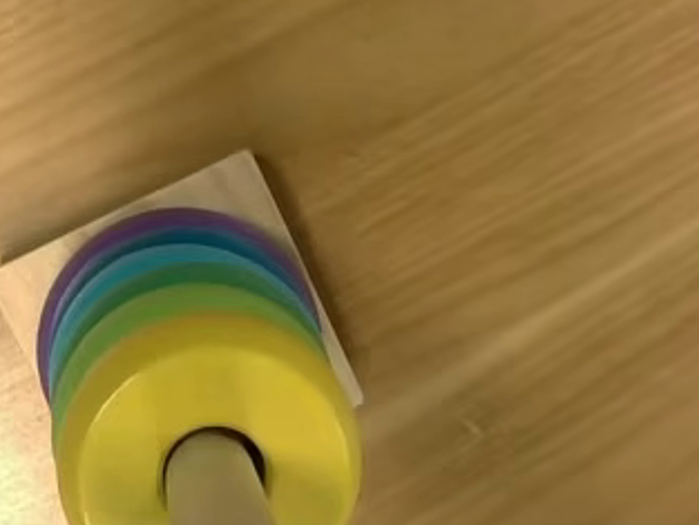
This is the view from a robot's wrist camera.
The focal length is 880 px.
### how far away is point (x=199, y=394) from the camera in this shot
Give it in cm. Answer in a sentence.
Measured from the camera, point (x=199, y=394) is 13.5 cm away.

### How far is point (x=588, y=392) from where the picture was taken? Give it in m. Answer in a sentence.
Seen from the camera, point (x=588, y=392) lies at a depth of 0.303 m.

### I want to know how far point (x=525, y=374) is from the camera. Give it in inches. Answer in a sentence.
The z-distance from the camera to point (x=525, y=374) is 11.7 in.

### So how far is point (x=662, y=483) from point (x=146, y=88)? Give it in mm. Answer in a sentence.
The real-world distance between point (x=662, y=483) and point (x=146, y=88) is approximately 218 mm.

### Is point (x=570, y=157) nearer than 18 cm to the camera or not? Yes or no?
No

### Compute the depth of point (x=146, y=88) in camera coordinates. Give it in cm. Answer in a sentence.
Point (x=146, y=88) sits 25.7 cm from the camera.

